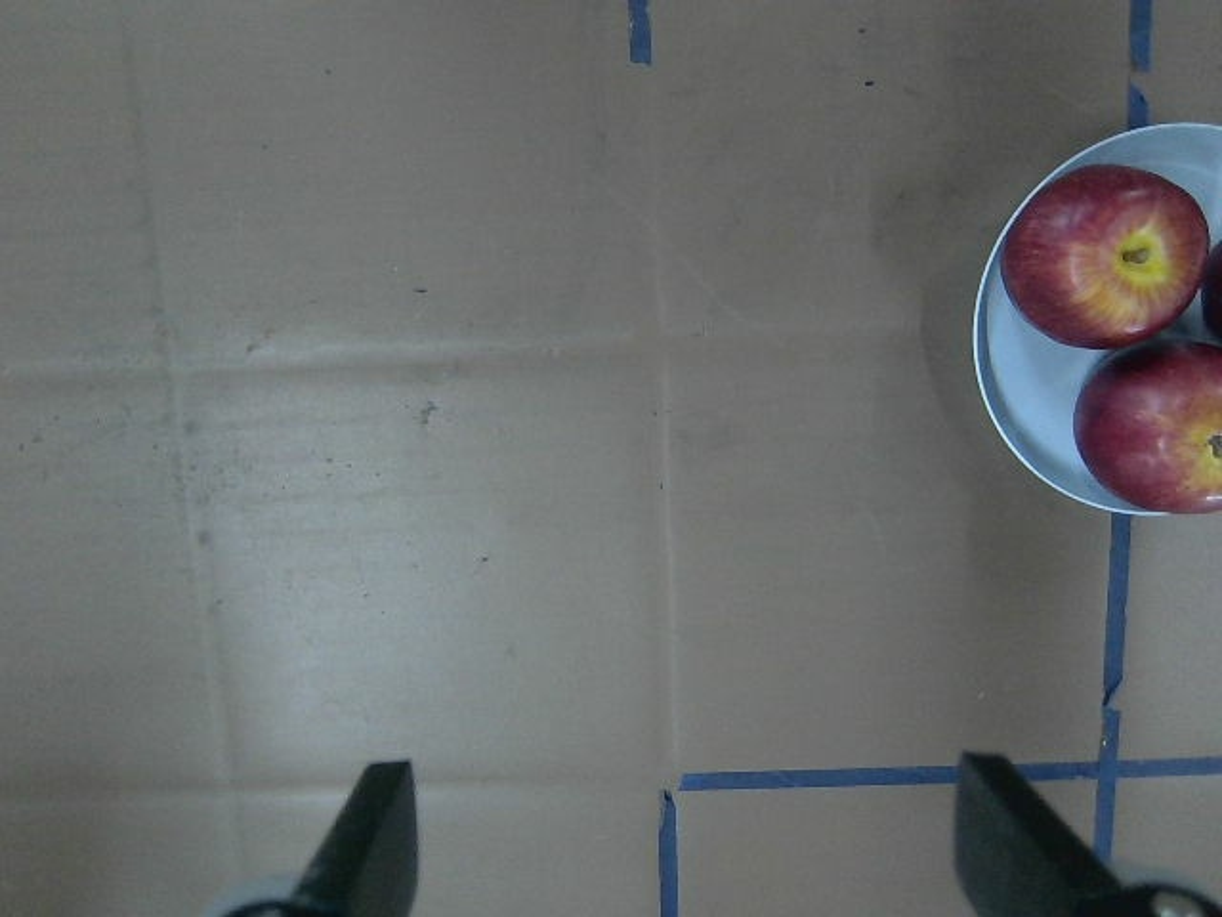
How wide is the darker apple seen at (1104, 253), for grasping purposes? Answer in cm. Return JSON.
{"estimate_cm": 8}

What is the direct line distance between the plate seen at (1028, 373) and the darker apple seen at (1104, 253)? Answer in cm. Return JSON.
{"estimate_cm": 8}

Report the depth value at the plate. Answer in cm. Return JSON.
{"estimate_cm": 43}

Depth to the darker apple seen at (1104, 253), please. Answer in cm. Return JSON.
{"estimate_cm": 36}

